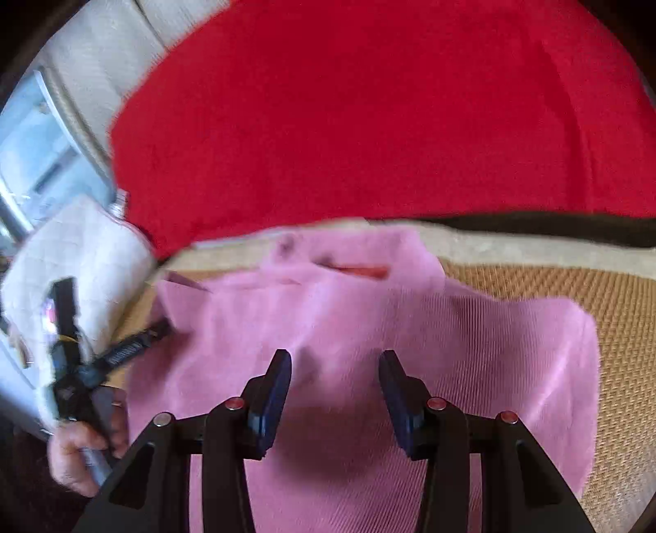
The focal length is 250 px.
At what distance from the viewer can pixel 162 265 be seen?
47.2 centimetres

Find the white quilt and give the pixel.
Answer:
(82, 254)

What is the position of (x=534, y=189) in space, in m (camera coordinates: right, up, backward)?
(0.210, 0.102, -0.183)

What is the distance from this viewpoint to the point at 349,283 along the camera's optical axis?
0.500 feet

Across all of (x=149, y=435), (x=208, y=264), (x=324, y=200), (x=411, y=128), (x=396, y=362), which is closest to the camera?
(x=149, y=435)

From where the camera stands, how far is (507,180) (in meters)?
0.20

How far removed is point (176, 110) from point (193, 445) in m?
0.57

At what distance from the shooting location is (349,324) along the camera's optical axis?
14.3cm

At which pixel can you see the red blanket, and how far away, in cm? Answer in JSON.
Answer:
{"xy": [369, 103], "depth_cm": 23.4}

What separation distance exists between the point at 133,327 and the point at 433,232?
0.51 m

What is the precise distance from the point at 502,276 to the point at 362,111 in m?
0.23

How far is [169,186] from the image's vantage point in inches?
16.02

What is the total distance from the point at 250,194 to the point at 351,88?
0.682 ft

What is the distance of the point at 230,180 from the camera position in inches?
13.70

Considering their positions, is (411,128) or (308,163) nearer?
(411,128)

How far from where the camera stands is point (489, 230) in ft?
0.74

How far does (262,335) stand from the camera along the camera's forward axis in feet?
0.53

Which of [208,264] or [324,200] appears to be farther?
[208,264]

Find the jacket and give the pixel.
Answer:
(451, 349)

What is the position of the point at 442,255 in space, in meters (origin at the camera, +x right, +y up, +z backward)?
(0.106, 0.032, -0.226)
